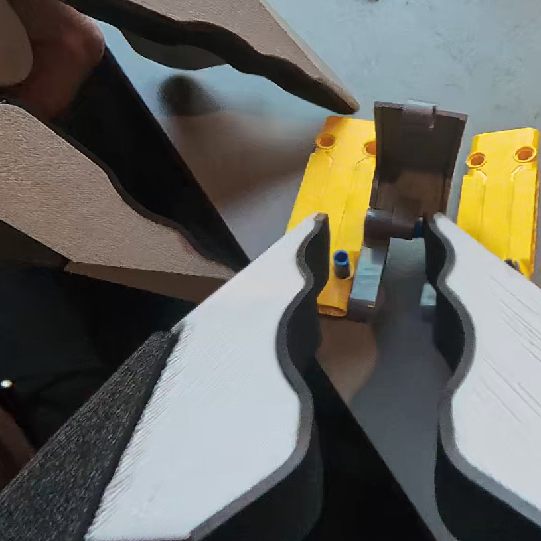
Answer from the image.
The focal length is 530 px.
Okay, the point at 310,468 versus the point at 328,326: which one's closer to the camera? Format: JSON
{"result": "point at 310,468"}
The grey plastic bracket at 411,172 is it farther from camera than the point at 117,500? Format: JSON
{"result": true}
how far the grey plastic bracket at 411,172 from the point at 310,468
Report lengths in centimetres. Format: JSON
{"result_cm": 10.7}
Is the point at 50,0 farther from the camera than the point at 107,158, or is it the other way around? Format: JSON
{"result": "point at 107,158"}
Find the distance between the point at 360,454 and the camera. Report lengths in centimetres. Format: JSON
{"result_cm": 16.3}
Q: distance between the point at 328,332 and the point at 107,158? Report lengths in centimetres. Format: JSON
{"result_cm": 10.7}
